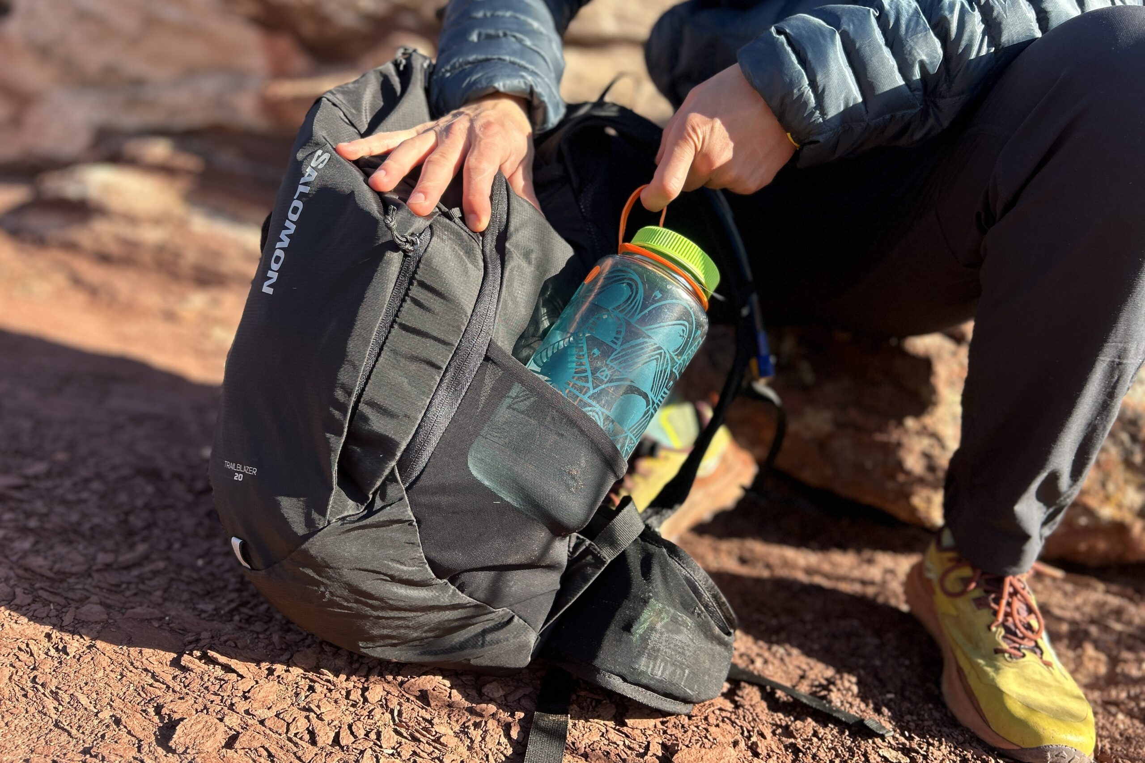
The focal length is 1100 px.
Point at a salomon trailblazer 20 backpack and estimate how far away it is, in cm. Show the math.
Position in the image: (456, 423)
Edge pixels: (330, 92), (559, 755)
Apparent size = sqrt((559 - 330)^2 + (755 - 92)^2) = 701 px
True size ≈ 43.8 cm
Depth = focal length * true size / apparent size = 1100 * 43.8 / 701 = 68.7 cm
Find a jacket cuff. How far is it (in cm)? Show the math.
Position in the image: (788, 95)
Edge pixels: (756, 38), (826, 160)
Apparent size = sqrt((826 - 756)^2 + (160 - 38)^2) = 141 px
True size ≈ 9.4 cm
Depth = focal length * true size / apparent size = 1100 * 9.4 / 141 = 73.3 cm
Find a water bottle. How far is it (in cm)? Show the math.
Position in the image: (631, 332)
Edge pixels: (585, 412), (681, 236)
Apparent size = sqrt((681 - 585)^2 + (412 - 236)^2) = 200 px
True size ≈ 13.3 cm
Depth = focal length * true size / apparent size = 1100 * 13.3 / 200 = 73.2 cm
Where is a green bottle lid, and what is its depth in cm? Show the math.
Position in the image: (680, 254)
Edge pixels: (640, 229), (718, 280)
Apparent size = sqrt((718 - 640)^2 + (280 - 229)^2) = 93 px
True size ≈ 6.2 cm
Depth = focal length * true size / apparent size = 1100 * 6.2 / 93 = 73.3 cm
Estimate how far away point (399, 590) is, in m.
0.684
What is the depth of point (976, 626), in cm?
83.1
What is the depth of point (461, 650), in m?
0.722
